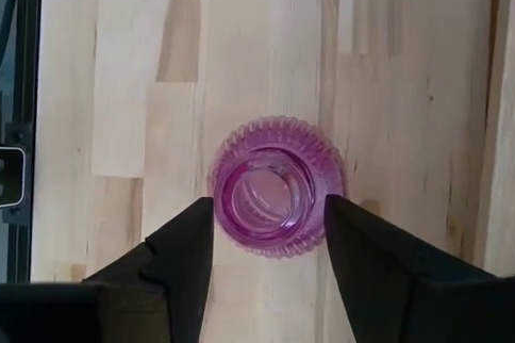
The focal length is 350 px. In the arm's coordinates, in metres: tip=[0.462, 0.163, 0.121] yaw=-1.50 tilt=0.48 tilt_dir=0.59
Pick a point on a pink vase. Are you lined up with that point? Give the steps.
Pink vase: at (277, 168)
Going straight down, the gripper lands at: (279, 203)
Gap right in the picture: about -0.001 m
Gap up in the picture: about 0.013 m
Picture right, in the arm's axes = (cos(yaw), sin(yaw)) = (cos(-1.50), sin(-1.50)) = (0.071, -0.997)
Picture up, in the arm's axes = (-sin(yaw), cos(yaw)) = (0.997, 0.071)
Move = gap right * picture right + gap up * picture up = -0.001 * (0.071, -0.997) + 0.013 * (0.997, 0.071) = (0.013, 0.002) m
Target = tip + move = (0.462, 0.163) + (0.013, 0.002) = (0.475, 0.165) m
Length of the move = sqrt(0.013^2 + 0.002^2) = 0.013 m
Lined up (within 0.02 m)? 0.013 < 0.02, so yes
